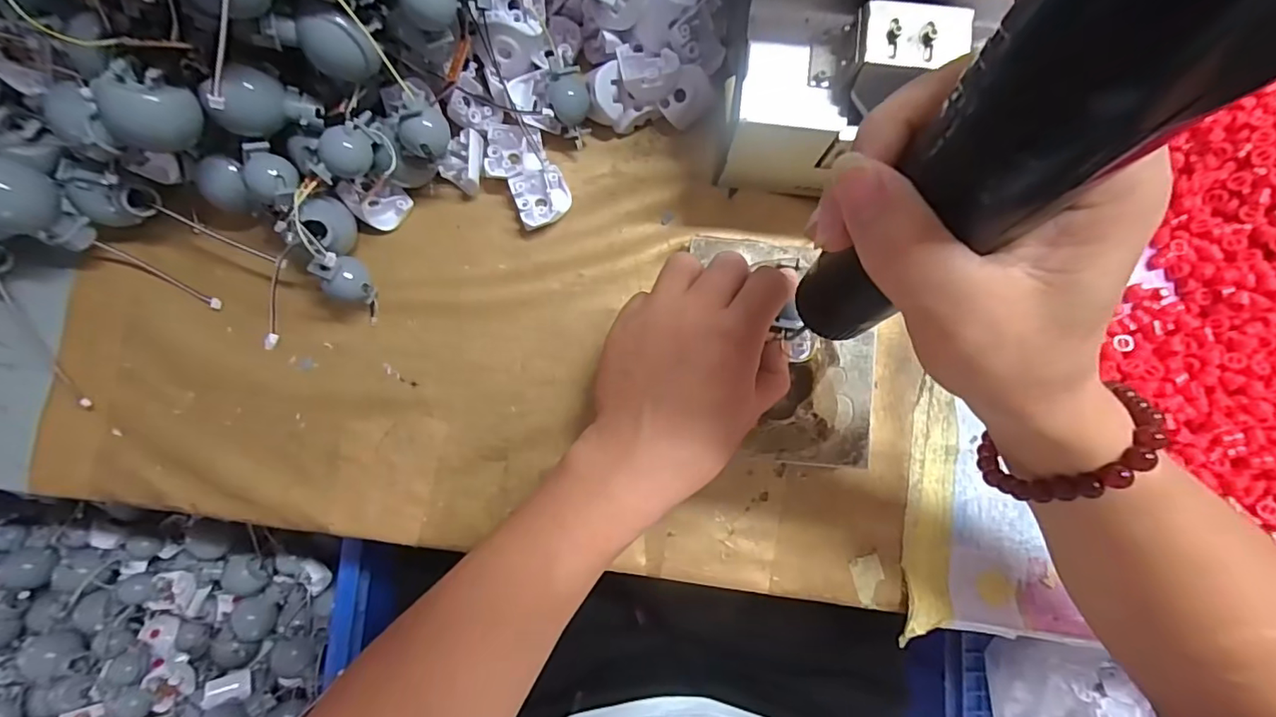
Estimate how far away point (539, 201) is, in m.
0.310
